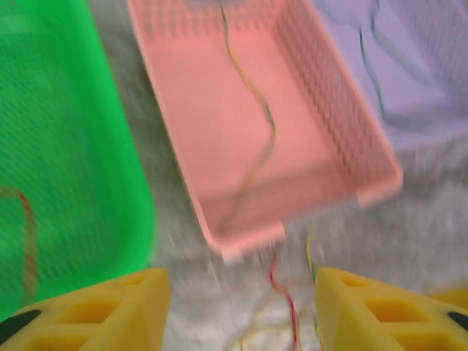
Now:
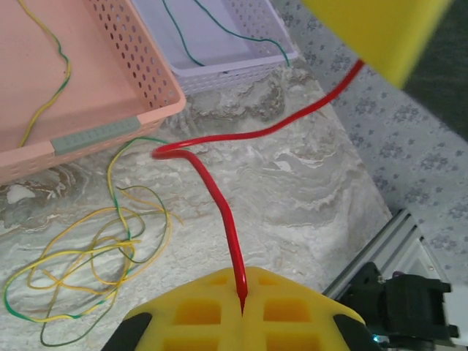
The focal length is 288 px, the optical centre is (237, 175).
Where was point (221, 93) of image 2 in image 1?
[415, 153]
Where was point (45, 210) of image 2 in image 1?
[251, 277]
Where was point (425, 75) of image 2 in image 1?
moved
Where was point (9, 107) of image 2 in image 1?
[228, 172]
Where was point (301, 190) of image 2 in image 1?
out of view
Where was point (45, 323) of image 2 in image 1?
out of view
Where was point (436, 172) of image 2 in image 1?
out of view
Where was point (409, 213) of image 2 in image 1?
out of view
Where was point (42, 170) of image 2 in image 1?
hidden
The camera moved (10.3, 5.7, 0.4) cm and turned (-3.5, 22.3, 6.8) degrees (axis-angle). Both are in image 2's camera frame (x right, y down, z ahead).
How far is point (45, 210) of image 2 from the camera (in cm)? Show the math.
Same point in image 1: (251, 277)
Lens distortion: small
Without the rotation = (251, 277) rotated by (3.5, -22.3, -6.8) degrees = (148, 266)
Disparity in x = 148 - 45 = 103 px
Pixels from centre = 148 - 237 = -89 px
Depth = (focal length * move right - pixels from centre * move ahead) / disparity = (288 * 10.3 - (-89) * 0.4) / 103 = (2966.4 - (-35.6)) / 103 = 3002 / 103 = 29.1 cm
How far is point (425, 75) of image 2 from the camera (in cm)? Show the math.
Same point in image 1: it moved, so can't triangulate
Depth: about 6.1 cm
